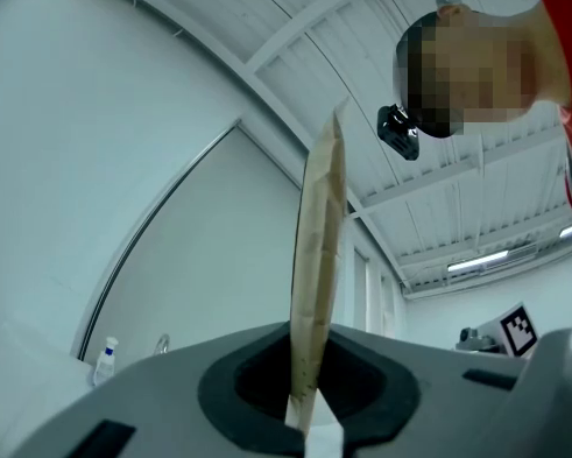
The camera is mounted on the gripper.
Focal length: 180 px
Relative to the camera, the spot at <322, 217> sits at a depth of 0.2 feet.
The camera is separated from the flat brown box at <319, 252> by 0.2 feet.
The range from the camera to the spot at <400, 199> is 5.7 feet.
In camera coordinates, the spot at <268, 161> has a depth of 4.9 feet.
The range from the camera to the spot at <361, 138> is 4.9 feet.
The depth at the spot at <336, 86> is 4.0 feet.
The camera is separated from the spot at <451, 260> by 8.3 feet.
The estimated depth of the spot at <266, 268> from the camera is 3.7 feet.
